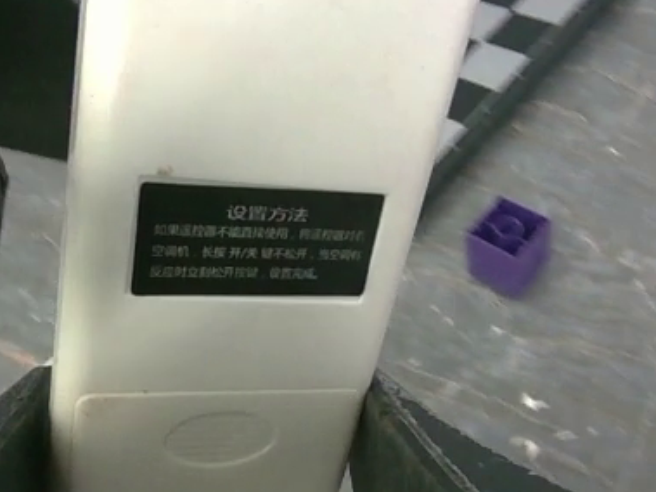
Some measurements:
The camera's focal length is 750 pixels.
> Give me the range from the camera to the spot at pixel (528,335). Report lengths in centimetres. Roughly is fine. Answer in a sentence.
From the viewpoint of this photo, the spot at pixel (528,335) is 42 cm away.
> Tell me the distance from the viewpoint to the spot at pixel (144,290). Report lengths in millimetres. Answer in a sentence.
Seen from the camera, the spot at pixel (144,290) lies at a depth of 105 mm.
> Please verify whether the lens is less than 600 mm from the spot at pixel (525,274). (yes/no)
yes
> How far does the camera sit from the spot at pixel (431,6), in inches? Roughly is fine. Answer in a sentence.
From the lens, the spot at pixel (431,6) is about 4 in away.
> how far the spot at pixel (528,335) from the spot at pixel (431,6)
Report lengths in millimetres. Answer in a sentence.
The actual distance between the spot at pixel (528,335) and the spot at pixel (431,6) is close to 341 mm.
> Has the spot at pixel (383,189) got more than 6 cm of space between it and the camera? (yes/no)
yes
